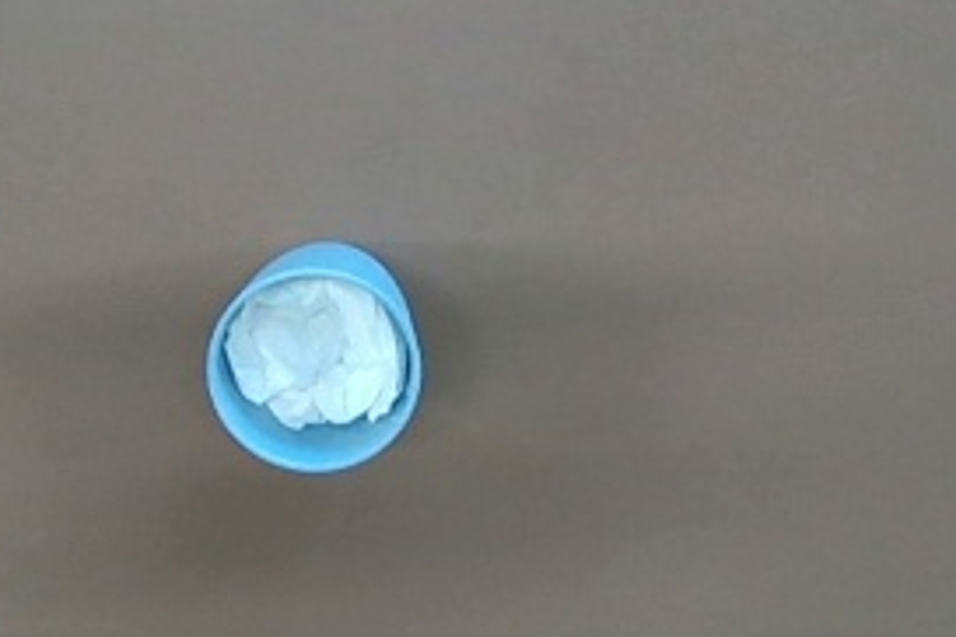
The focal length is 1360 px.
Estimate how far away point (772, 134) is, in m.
0.585
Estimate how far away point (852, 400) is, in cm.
61.3
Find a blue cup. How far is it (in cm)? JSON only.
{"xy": [292, 446], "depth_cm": 51.9}
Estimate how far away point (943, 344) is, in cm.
60.7
